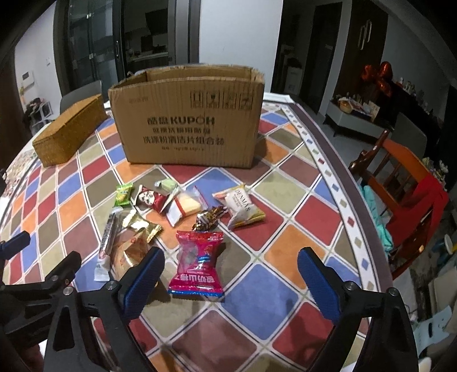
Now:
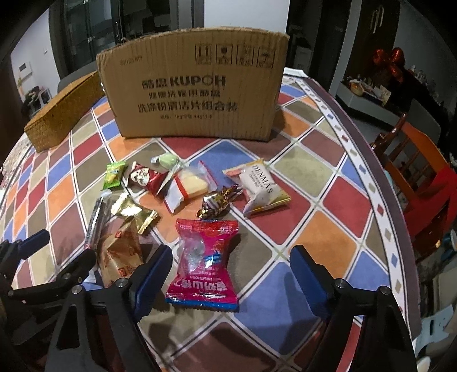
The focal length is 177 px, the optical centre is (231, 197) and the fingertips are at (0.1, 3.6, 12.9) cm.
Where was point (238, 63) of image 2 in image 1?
[224, 107]
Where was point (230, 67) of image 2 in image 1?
[218, 110]
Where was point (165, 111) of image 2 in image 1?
[166, 144]
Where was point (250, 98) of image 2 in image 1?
[234, 134]
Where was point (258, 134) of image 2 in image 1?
[242, 163]
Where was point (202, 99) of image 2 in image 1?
[196, 135]
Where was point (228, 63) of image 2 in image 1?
[216, 107]
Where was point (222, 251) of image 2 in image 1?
[211, 253]
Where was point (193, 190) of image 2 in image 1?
[189, 209]
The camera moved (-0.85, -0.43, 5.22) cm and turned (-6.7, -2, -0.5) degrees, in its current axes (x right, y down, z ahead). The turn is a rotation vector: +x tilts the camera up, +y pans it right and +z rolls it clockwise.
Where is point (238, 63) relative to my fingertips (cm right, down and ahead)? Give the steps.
Same point in image 1: (224, 107)
Lens distortion: too large to triangulate
Depth by eye ≈ 14.5 cm
Right of the camera ≈ 0.8 cm
Down from the camera ≈ -13.8 cm
From the fingertips = (right, down, depth) − fingertips = (0.8, -13.8, 14.5) − (0.1, 3.6, 12.9) = (0.7, -17.4, 1.6) cm
Would closing now pinch that exact spot? no
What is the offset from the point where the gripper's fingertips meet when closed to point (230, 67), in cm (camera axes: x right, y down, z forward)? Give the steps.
Same point in image 1: (218, 110)
Lens distortion: too large to triangulate
Depth by eye ≈ 15.0 cm
Right of the camera ≈ -0.1 cm
Down from the camera ≈ -13.6 cm
From the fingertips = (right, down, depth) − fingertips = (-0.1, -13.6, 15.0) − (0.1, 3.6, 12.9) = (-0.2, -17.2, 2.1) cm
Would closing now pinch that exact spot? no
